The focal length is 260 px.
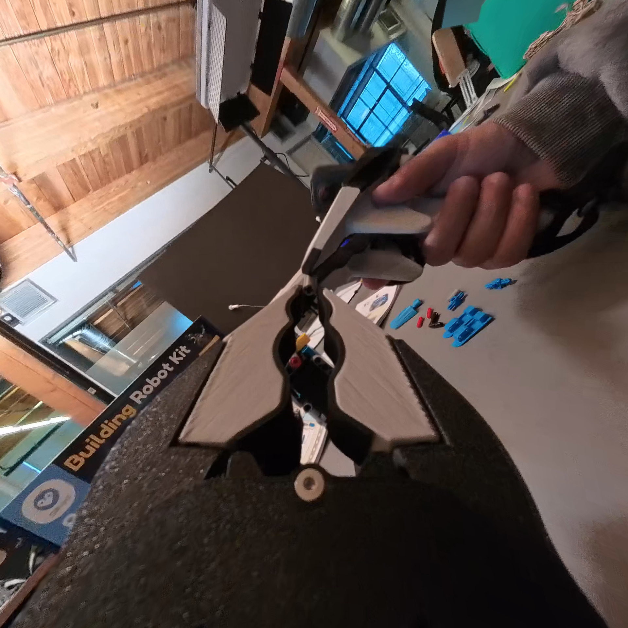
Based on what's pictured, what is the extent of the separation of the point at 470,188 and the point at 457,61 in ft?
5.696

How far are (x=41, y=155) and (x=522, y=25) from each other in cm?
346.0

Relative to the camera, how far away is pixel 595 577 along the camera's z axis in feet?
0.317

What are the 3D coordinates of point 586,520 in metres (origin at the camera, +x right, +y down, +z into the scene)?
(0.111, 0.084, 0.107)

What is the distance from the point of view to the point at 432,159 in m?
0.170

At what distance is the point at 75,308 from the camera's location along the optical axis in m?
3.211

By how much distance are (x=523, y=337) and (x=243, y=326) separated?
19.9 centimetres

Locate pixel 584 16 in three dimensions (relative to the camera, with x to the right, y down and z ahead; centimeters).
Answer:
(73.1, -80.4, 71.2)

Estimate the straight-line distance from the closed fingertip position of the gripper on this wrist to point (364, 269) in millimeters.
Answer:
44

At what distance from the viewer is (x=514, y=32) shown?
948 mm

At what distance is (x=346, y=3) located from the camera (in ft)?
13.890

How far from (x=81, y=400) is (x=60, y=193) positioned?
2.657m

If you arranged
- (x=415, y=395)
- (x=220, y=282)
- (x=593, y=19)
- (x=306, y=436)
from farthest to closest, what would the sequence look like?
(x=220, y=282)
(x=306, y=436)
(x=593, y=19)
(x=415, y=395)

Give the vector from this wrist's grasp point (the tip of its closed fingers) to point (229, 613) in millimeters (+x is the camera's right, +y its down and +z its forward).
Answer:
(-12, 57, -115)

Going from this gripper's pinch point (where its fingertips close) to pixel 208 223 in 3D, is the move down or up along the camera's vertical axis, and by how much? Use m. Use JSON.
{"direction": "up", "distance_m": 0.204}

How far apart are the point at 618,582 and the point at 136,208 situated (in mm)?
4804

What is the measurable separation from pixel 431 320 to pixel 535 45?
1.237m

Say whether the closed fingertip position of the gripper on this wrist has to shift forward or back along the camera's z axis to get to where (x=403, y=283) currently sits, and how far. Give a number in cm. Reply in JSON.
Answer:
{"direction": "forward", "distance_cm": 4.4}

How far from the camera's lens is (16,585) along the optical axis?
1.436 meters

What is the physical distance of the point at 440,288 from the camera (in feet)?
1.094

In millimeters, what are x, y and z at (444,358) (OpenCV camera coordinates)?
(119, 41, 239)

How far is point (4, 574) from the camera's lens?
1.403m

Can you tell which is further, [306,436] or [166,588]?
[306,436]

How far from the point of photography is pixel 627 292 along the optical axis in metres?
0.155

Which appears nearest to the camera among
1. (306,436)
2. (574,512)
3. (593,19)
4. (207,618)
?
(207,618)

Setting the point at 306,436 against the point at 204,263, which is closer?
the point at 306,436

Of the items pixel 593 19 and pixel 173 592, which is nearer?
pixel 173 592
